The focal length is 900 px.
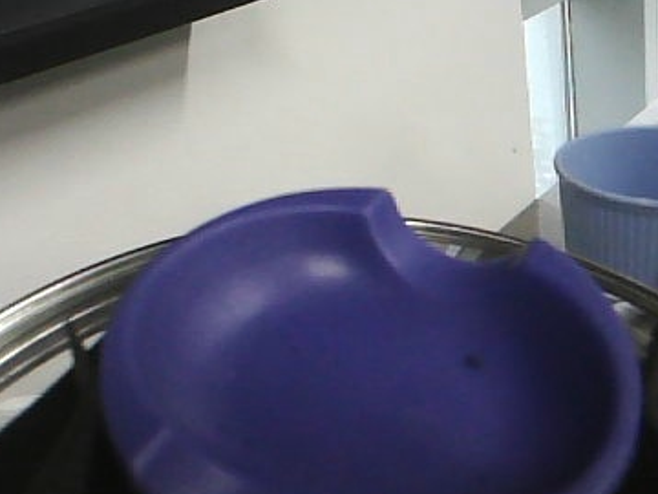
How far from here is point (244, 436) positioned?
92 mm

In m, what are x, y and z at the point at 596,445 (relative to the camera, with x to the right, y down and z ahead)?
(0.025, 0.018, 0.086)

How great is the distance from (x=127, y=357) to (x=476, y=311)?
37 millimetres

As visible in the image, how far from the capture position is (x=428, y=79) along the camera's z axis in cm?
72.2

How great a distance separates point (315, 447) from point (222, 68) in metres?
0.48

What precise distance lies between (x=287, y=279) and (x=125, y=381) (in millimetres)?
25

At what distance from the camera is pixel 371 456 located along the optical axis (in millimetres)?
90

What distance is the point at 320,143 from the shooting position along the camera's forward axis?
63.8 cm

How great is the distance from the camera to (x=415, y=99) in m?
0.71

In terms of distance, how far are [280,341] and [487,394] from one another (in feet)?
0.08

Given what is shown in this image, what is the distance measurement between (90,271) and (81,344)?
0.300 feet

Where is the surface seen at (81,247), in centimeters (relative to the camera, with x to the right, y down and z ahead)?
(-13.4, 0.0, 50.1)

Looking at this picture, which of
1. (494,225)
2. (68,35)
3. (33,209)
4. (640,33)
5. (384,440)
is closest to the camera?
(384,440)

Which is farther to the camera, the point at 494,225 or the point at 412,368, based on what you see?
the point at 494,225

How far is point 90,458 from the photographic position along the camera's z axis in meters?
0.09

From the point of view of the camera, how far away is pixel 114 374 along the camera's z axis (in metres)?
0.09

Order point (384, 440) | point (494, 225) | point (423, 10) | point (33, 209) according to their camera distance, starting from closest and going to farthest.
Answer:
point (384, 440)
point (33, 209)
point (423, 10)
point (494, 225)

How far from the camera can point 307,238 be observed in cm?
10.9

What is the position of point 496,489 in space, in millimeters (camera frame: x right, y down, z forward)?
(16, 22, 87)

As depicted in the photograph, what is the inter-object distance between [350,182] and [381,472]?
0.59 m

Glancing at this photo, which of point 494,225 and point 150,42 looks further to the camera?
point 494,225

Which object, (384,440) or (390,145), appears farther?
(390,145)

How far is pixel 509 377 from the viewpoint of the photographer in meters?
0.10
